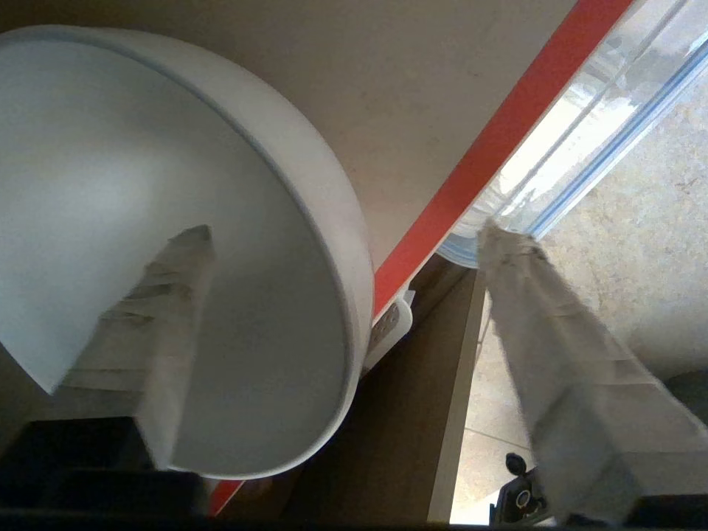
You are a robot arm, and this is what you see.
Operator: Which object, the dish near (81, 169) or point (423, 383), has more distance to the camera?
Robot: point (423, 383)
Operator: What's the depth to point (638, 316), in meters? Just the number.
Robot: 0.661
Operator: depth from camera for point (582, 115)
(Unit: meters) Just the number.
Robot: 0.298
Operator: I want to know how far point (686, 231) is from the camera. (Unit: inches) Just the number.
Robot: 23.4
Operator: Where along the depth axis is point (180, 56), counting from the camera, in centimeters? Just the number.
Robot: 7.7
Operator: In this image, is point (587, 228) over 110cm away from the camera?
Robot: no
